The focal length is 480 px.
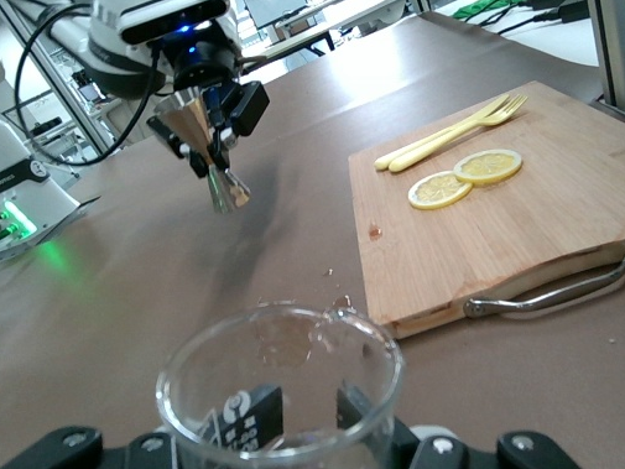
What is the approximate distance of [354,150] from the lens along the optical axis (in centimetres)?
65.7

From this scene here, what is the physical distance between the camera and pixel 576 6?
741mm

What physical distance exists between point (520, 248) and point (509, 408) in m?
0.11

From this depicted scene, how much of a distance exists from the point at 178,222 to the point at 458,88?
0.46m

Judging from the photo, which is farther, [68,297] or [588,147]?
[68,297]

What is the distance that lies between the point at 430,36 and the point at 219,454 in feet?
3.84

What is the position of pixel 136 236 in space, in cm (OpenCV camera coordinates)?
(-27.0, 0.3, 75.8)

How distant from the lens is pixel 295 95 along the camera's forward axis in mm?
1184

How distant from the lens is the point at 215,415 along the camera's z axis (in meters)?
0.13

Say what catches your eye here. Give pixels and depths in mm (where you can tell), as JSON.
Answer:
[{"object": "jigger", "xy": [192, 123], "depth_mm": 438}, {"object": "glass", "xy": [279, 404]}]

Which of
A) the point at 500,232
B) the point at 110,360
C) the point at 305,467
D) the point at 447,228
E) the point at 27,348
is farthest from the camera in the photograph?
the point at 27,348

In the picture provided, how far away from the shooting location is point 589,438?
0.20 m

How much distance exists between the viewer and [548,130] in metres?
0.42

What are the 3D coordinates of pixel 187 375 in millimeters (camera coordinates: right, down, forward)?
(-31, 35, 122)

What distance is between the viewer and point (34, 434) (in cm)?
41.0

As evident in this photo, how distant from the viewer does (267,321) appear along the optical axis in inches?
5.73

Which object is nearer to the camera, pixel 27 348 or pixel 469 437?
pixel 469 437

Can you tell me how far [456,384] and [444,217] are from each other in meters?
0.15
